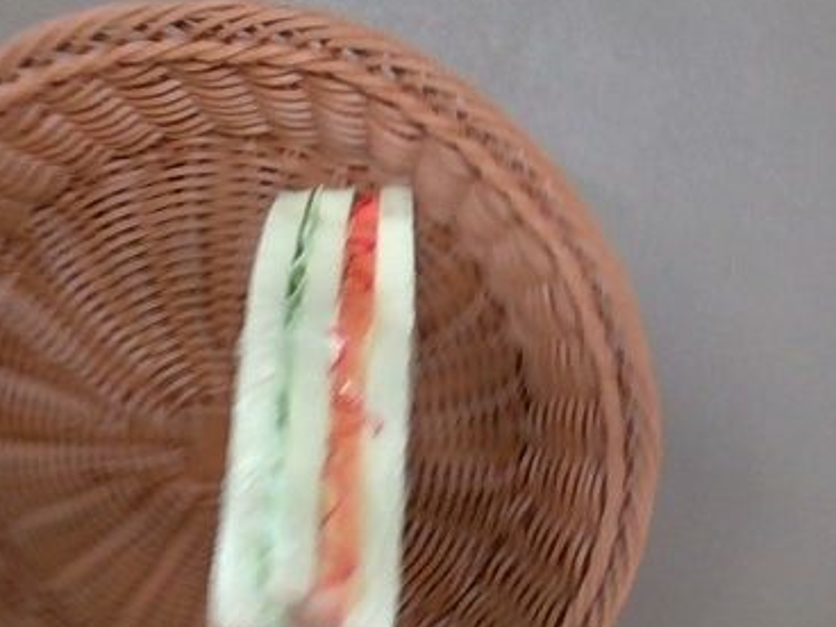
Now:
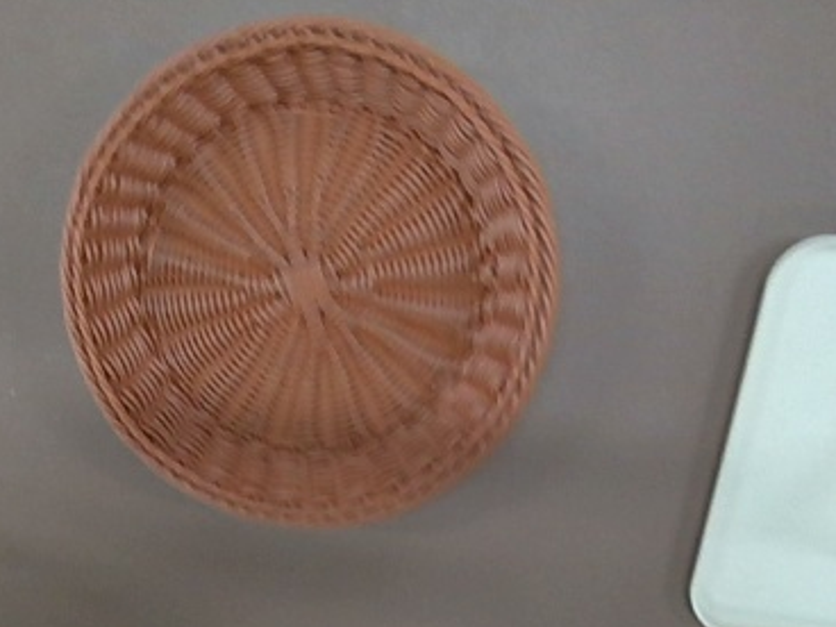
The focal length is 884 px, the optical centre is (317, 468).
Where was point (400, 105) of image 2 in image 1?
[467, 220]
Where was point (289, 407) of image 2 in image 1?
[151, 601]
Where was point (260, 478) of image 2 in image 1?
out of view
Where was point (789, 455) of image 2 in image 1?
out of view
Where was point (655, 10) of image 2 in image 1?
out of view
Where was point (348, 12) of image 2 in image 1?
[432, 24]
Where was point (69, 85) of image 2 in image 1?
out of view
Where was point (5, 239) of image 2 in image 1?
out of view
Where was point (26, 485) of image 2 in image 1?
out of view
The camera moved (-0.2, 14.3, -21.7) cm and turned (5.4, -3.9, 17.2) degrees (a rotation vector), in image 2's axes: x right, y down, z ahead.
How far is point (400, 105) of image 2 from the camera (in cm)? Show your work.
In image 1: (467, 220)
Lens distortion: small
Without the rotation = (467, 220) rotated by (-5.4, 3.9, -17.2) degrees = (457, 263)
Parallax in y = 263 - 105 = 158 px
Pixels from centre = 263 - 468 = -205 px
Depth = (focal length × move down - pixels from centre × move ahead) / parallax = (884 × 14.3 - (-205) × (-21.7)) / 158 = (12641.2 - 4448.5) / 158 = 8192.7 / 158 = 51.9 cm
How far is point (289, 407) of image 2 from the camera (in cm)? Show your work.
In image 1: (151, 601)
Lens distortion: small
Without the rotation = (151, 601) rotated by (-5.4, 3.9, -17.2) degrees = (269, 720)
Parallax in y = 720 - 407 = 313 px
Pixels from centre = 720 - 468 = 252 px
Depth = (focal length × move down - pixels from centre × move ahead) / parallax = (884 × 14.3 - 252 × (-21.7)) / 313 = (12641.2 - (-5468.4)) / 313 = 18109.6 / 313 = 57.9 cm
